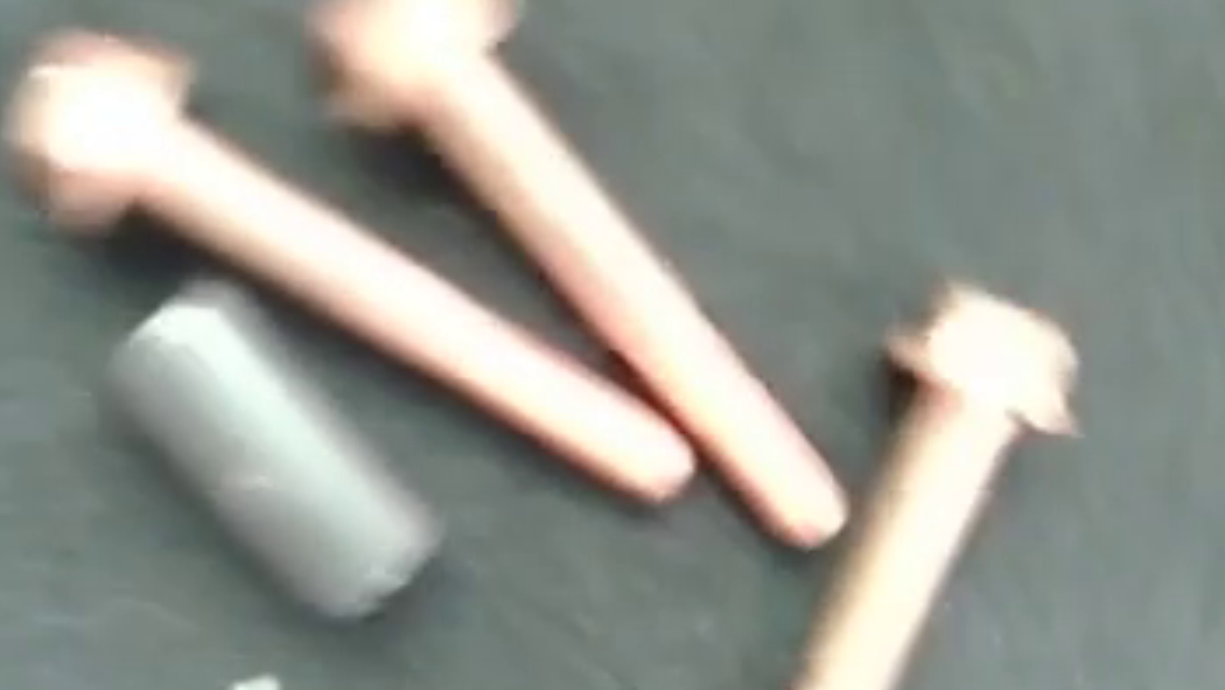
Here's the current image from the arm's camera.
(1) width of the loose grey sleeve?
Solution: 1.6 cm
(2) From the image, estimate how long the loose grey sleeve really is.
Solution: 3.9 cm
